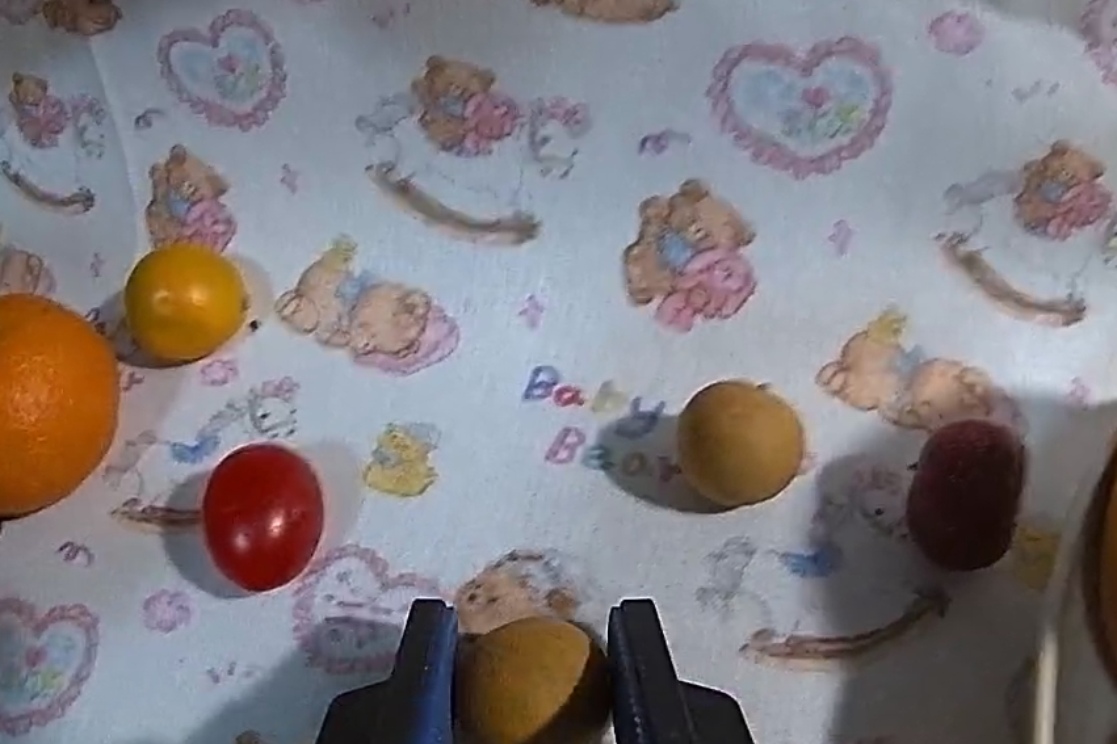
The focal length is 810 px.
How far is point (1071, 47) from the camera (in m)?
0.117
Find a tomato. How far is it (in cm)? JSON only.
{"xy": [265, 511], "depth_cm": 13.7}
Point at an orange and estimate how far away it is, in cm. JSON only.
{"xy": [17, 391], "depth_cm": 14.0}
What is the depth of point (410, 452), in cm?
16.6
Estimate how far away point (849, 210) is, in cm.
16.1
